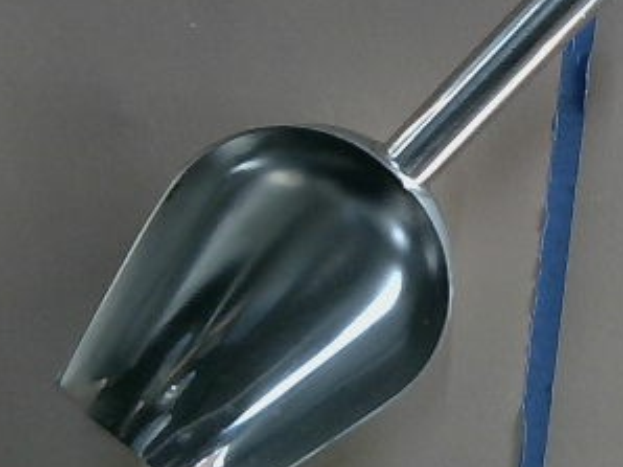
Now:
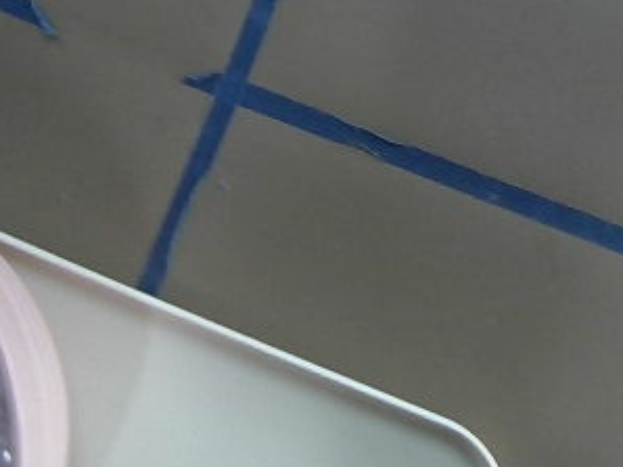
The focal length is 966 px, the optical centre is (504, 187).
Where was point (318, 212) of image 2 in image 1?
out of view
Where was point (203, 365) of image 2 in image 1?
out of view
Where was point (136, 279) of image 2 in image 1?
out of view
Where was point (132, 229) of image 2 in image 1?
out of view
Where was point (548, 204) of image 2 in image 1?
out of view
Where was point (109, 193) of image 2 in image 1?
out of view
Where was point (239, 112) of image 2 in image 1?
out of view
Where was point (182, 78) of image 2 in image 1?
out of view
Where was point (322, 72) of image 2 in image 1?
out of view
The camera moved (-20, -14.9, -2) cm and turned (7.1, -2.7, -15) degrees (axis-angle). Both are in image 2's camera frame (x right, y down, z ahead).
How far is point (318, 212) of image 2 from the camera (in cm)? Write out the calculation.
In image 1: out of view, so can't triangulate
Estimated depth: about 38.2 cm
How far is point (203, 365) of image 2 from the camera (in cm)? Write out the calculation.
In image 1: out of view, so can't triangulate
Estimated depth: about 37.7 cm
